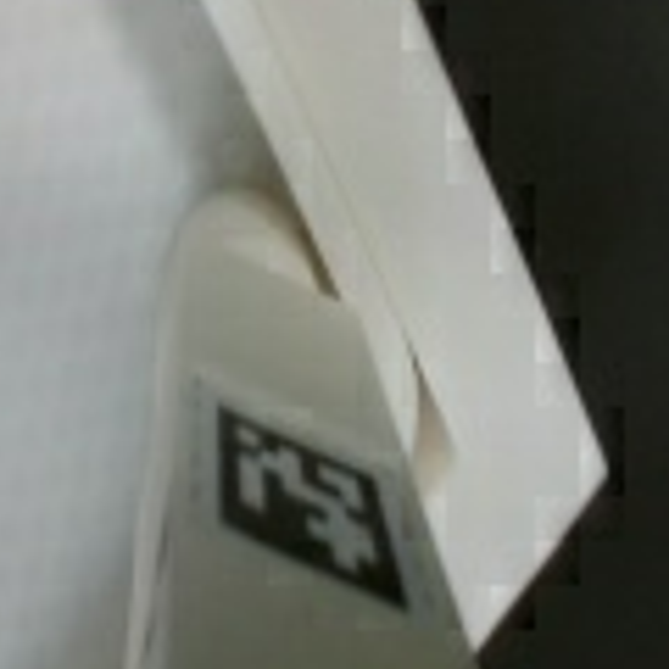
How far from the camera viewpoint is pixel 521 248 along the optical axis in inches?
7.27

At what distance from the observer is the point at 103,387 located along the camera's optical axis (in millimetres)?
173

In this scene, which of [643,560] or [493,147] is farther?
[643,560]

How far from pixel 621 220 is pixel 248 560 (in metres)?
0.123

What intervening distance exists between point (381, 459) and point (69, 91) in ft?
0.269

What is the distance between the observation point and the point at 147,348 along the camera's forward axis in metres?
0.174

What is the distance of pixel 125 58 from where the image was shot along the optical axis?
0.538 feet

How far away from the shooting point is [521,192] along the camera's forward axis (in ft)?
0.600

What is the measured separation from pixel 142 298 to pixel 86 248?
0.040 feet

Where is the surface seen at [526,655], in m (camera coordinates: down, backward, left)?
(0.040, -0.201, -0.042)

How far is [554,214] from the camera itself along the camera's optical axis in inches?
7.27

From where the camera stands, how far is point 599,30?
180 millimetres

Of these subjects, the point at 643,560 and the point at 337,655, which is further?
the point at 643,560

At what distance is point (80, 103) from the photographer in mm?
164

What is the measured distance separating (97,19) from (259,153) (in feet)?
0.111

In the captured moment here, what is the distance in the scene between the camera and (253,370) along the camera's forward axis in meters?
0.120

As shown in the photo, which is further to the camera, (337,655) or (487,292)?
(487,292)

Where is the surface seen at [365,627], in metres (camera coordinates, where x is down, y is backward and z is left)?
(0.016, -0.087, -0.003)

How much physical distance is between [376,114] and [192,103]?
3.9 cm

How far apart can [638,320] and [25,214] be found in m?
0.125

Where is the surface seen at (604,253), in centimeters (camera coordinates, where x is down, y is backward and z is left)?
(-0.9, -18.8, -5.5)

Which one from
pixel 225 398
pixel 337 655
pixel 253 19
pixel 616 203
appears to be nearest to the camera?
pixel 337 655

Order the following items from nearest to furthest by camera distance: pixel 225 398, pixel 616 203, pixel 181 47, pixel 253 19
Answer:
pixel 225 398, pixel 253 19, pixel 181 47, pixel 616 203
